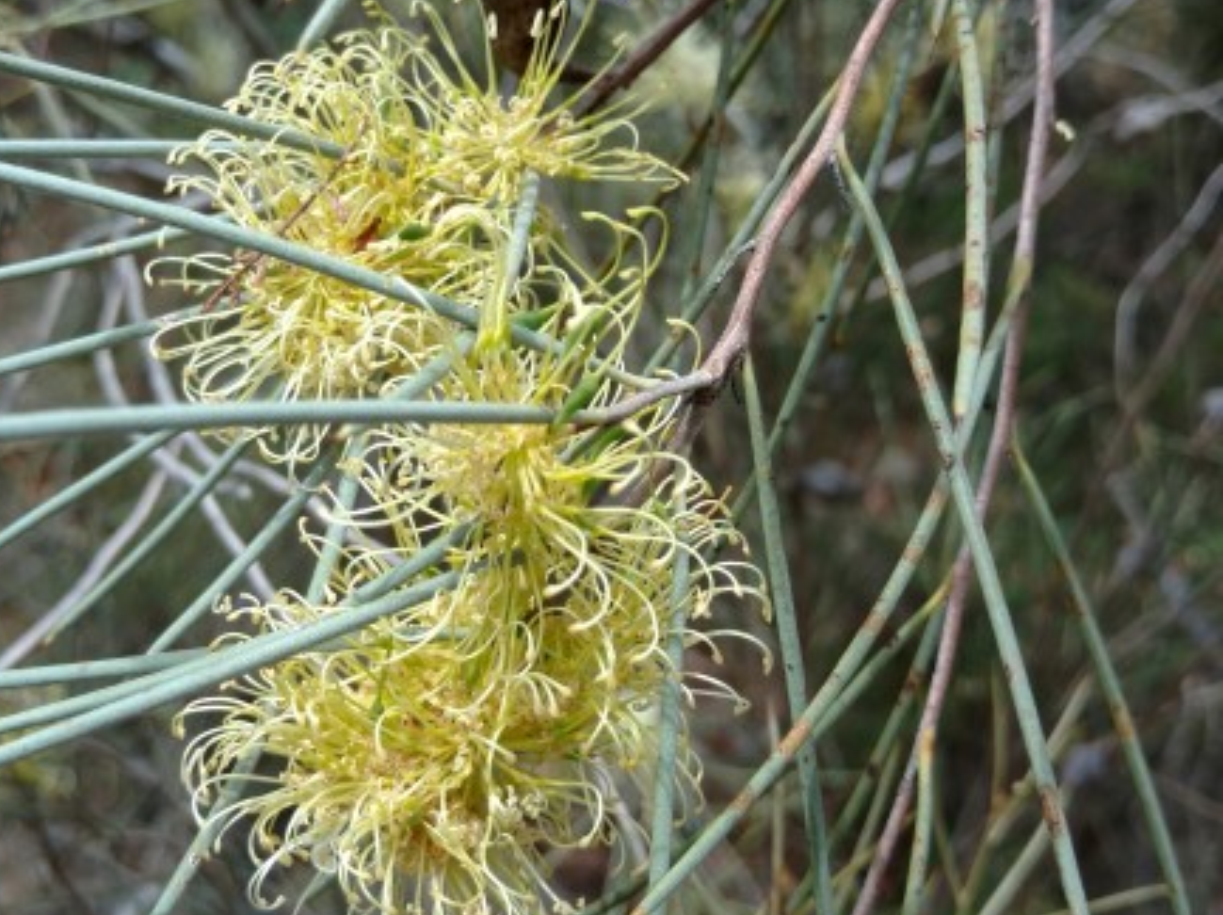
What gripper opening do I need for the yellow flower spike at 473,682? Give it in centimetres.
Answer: About 4.4 cm
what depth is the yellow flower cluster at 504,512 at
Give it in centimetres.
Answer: About 24.7 cm
